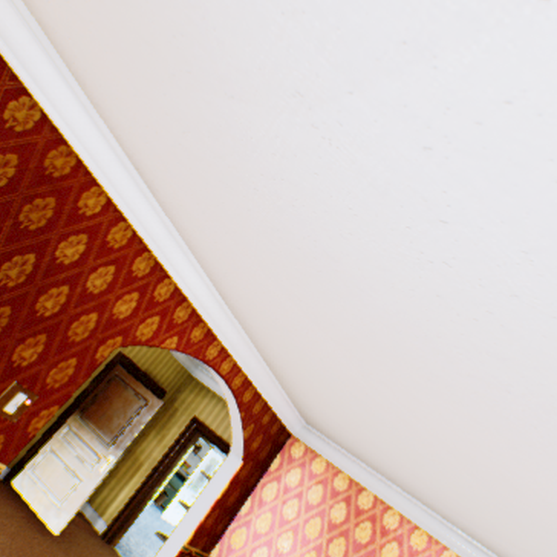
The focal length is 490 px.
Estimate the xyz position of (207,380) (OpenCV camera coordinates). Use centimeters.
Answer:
(-141, 196, 996)

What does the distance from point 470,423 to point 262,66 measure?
7.84ft

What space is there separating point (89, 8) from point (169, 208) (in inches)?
62.5

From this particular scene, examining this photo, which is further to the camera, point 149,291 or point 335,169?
point 149,291

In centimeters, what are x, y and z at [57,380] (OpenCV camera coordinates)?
(-159, 71, 362)

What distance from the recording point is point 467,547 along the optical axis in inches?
225

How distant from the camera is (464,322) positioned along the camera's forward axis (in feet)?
6.87

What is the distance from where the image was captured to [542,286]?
1599 mm

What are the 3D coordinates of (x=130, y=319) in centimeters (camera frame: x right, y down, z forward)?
(-116, 30, 392)

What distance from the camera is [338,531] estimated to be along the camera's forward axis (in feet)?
20.4

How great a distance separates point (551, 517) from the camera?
338 centimetres

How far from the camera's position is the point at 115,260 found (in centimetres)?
358

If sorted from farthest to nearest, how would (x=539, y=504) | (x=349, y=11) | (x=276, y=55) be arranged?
(x=539, y=504), (x=276, y=55), (x=349, y=11)

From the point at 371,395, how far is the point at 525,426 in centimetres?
144

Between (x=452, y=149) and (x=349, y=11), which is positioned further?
(x=452, y=149)

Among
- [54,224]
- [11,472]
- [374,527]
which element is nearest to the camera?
[54,224]

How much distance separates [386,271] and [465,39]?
121cm

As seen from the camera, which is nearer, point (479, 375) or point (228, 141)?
point (228, 141)

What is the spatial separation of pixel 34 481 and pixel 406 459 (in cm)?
591

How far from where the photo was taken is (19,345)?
129 inches

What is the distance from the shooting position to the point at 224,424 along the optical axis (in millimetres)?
9437

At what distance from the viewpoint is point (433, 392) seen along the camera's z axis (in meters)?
2.96

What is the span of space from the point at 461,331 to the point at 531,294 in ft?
1.77
